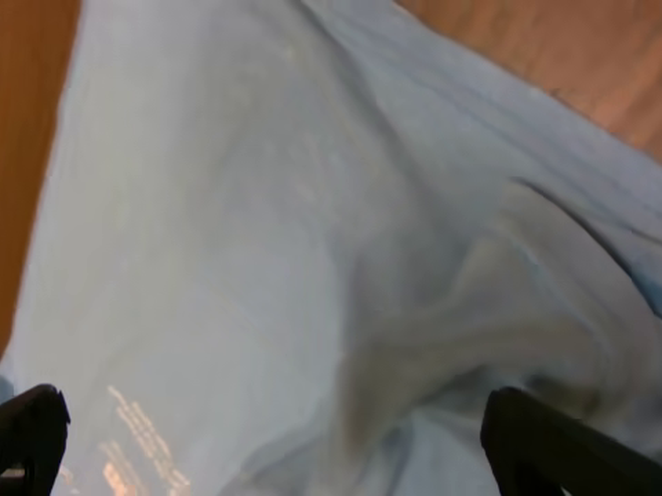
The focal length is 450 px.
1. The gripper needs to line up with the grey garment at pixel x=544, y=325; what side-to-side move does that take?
Right: 77 millimetres.
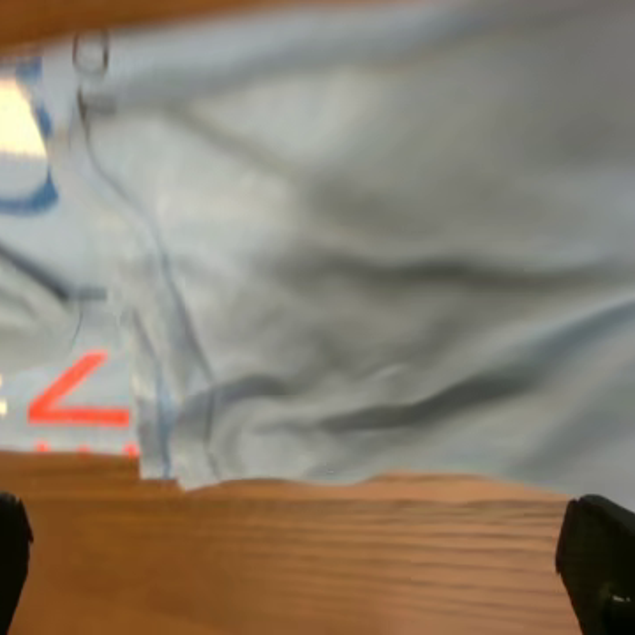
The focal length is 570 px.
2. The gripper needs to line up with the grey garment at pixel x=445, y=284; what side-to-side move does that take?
Right: 52 millimetres.
